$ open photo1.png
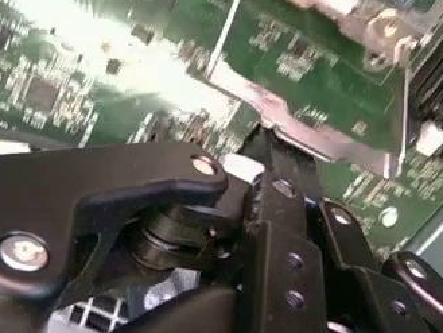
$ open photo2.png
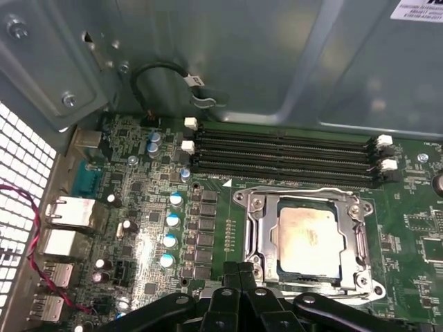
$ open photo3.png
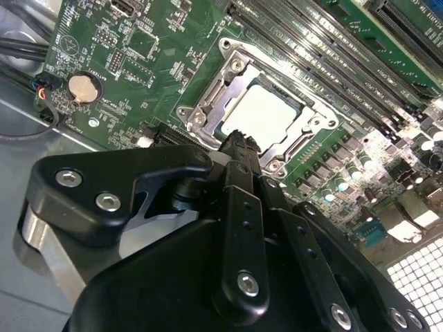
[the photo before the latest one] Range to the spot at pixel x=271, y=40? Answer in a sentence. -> The spot at pixel x=271, y=40 is at a depth of 15.3 cm.
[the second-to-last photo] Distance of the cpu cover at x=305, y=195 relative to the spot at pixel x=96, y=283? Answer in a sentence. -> distance from the spot at pixel x=96, y=283 to the cpu cover at x=305, y=195 is roughly 15.0 cm
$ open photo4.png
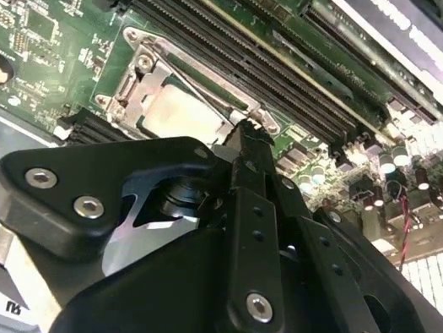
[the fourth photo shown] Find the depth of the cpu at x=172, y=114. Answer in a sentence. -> The camera sees the cpu at x=172, y=114 at a depth of 19.8 cm.
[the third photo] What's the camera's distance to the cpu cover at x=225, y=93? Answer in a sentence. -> The camera's distance to the cpu cover at x=225, y=93 comes out to 18.4 cm.
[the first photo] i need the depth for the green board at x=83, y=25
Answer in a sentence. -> Measured from the camera, the green board at x=83, y=25 is 19.1 cm away.
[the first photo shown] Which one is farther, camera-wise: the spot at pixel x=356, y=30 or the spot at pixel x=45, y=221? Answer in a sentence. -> In terms of distance to the camera, between the spot at pixel x=356, y=30 and the spot at pixel x=45, y=221 the larger belongs to the spot at pixel x=356, y=30.
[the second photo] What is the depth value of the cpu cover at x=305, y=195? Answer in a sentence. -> Relative to the camera, the cpu cover at x=305, y=195 sits at a depth of 19.9 cm.
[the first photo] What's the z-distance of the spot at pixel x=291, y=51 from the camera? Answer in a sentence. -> The spot at pixel x=291, y=51 lies at roughly 19.2 cm from the camera.
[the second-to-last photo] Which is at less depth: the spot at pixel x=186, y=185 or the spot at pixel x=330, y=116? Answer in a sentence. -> Depth-wise, of the spot at pixel x=186, y=185 and the spot at pixel x=330, y=116, the nearer is the spot at pixel x=186, y=185.
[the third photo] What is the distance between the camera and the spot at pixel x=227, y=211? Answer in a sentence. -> The scene depth at the spot at pixel x=227, y=211 is 8.5 cm.
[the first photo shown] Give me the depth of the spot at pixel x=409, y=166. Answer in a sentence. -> The spot at pixel x=409, y=166 is at a depth of 21.3 cm.
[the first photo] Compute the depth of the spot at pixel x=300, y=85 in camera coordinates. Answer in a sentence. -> The z-distance from the camera to the spot at pixel x=300, y=85 is 19.8 cm.
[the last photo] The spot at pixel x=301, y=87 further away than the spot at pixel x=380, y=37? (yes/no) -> Yes
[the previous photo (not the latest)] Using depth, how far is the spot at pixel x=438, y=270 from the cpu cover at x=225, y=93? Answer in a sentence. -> The 3D distance between the spot at pixel x=438, y=270 and the cpu cover at x=225, y=93 comes to 20.0 cm.
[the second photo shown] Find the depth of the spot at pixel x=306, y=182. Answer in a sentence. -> The picture puts the spot at pixel x=306, y=182 at a depth of 20.5 cm.
